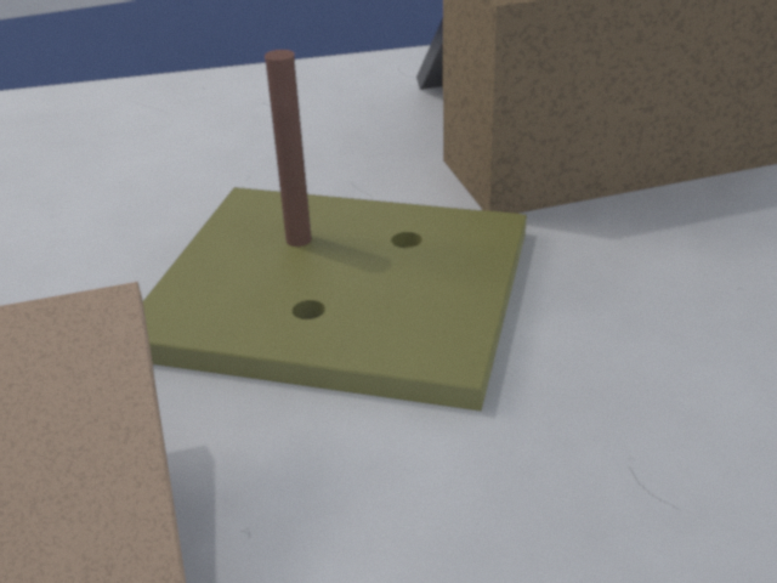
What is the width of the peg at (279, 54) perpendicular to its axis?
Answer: 0.9 centimeters
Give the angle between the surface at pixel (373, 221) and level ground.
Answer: 0 deg
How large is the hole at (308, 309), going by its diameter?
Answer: 1.1 centimeters
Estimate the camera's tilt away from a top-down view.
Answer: 55 deg
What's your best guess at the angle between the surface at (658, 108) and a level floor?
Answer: 90 deg
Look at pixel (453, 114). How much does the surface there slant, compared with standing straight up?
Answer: 0 deg
